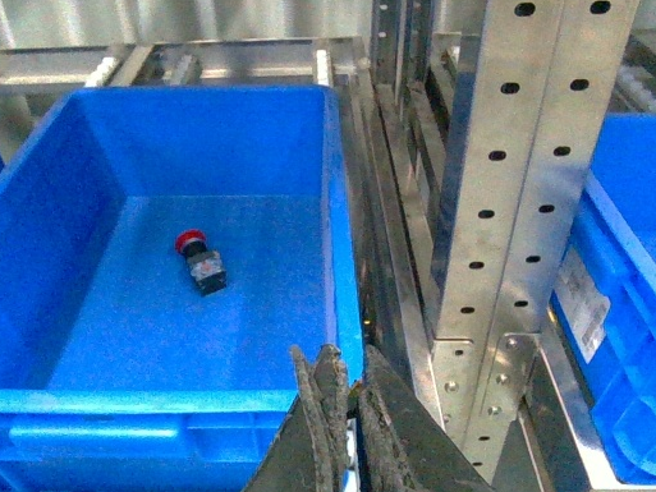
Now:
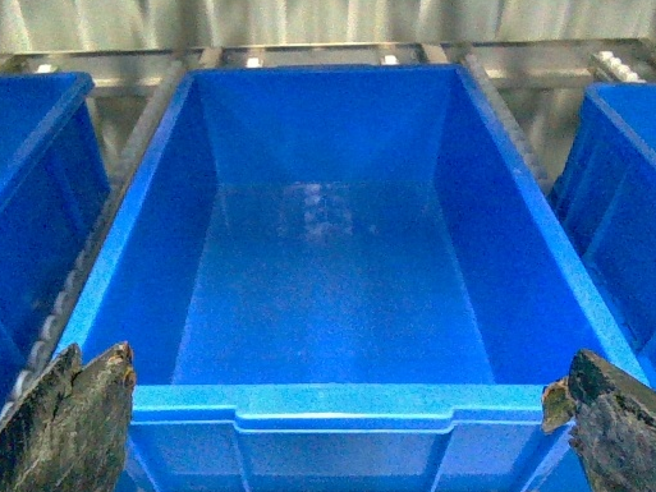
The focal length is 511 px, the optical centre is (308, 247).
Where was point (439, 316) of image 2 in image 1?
hidden
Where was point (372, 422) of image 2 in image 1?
hidden
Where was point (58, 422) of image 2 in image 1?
on the gripper
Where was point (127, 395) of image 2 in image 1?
on the gripper
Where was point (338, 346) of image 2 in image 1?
hidden
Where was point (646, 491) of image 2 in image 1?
on the gripper
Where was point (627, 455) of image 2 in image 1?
on the gripper
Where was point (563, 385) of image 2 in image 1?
on the gripper
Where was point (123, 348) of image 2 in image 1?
on the gripper
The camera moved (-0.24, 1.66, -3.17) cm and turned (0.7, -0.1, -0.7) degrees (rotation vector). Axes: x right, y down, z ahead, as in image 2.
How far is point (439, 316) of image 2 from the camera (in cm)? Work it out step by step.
Match in image 1: hidden, so can't triangulate
Estimated depth ~ 56.9 cm
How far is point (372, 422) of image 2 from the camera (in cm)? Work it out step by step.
Match in image 1: hidden, so can't triangulate
Estimated depth ~ 29.4 cm
